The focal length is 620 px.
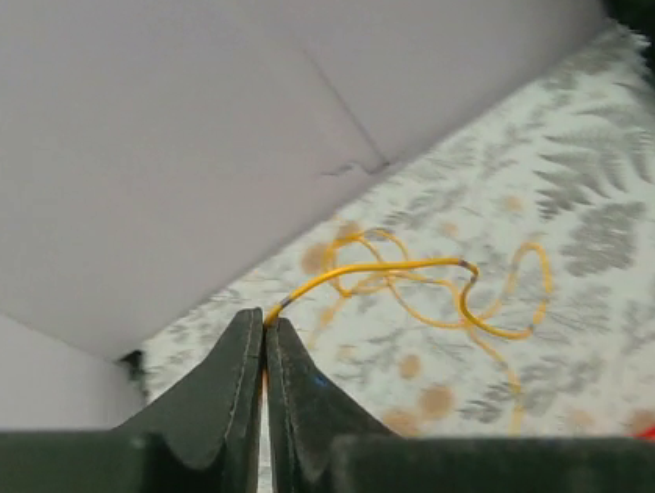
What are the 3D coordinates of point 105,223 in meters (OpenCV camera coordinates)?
(-0.216, -0.023, 0.580)

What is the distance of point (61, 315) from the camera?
64.4cm

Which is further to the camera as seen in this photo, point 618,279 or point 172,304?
point 172,304

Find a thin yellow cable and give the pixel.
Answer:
(438, 290)

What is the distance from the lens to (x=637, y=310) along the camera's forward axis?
1.487 feet

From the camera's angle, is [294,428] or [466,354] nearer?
[294,428]

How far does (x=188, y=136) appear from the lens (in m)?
0.548

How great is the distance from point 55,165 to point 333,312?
287 millimetres

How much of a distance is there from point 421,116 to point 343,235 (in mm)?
140

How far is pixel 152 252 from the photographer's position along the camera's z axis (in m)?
0.624

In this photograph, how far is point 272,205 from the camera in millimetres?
633

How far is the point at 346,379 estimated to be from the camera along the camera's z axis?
0.544 m

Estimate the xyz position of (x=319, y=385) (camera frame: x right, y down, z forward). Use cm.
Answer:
(-0.1, 2.2, 9.7)

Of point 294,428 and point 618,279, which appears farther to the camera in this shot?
point 618,279

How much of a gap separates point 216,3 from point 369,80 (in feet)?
0.527

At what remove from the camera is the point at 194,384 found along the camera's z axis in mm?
96

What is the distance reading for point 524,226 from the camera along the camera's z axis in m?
0.532

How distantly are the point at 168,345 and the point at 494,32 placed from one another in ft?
1.528
